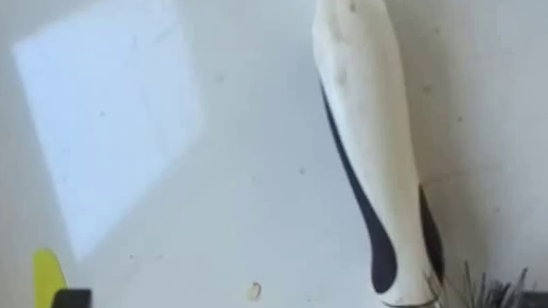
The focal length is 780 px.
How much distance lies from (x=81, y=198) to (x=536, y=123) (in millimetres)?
180

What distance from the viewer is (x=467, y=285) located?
29.6cm

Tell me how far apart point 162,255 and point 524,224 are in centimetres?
14.2

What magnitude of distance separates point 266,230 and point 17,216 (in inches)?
4.77

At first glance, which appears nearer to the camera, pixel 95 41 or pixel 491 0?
pixel 491 0

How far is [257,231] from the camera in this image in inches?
12.27

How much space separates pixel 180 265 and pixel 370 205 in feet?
0.327

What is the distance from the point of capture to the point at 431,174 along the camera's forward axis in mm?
284

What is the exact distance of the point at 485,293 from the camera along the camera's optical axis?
0.977ft

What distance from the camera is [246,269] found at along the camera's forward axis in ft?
1.051

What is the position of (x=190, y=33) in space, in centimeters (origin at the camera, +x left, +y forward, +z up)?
(3.1, 28.7, 4.4)

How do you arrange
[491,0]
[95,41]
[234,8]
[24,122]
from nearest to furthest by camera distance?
1. [491,0]
2. [234,8]
3. [95,41]
4. [24,122]

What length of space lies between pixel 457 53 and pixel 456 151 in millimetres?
34

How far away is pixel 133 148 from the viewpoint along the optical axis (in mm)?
313

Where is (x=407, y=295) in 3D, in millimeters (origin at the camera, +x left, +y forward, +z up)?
(-45, 276, -50)

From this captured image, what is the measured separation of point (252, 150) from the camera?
29.8 cm

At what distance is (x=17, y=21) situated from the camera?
0.307 meters

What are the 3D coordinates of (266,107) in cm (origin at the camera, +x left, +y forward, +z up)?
(0.3, 29.0, 1.7)

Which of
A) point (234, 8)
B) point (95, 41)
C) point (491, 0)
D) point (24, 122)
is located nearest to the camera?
point (491, 0)

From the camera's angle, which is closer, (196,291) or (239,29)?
(239,29)

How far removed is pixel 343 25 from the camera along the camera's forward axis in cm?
24.7

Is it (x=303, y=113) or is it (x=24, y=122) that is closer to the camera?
(x=303, y=113)
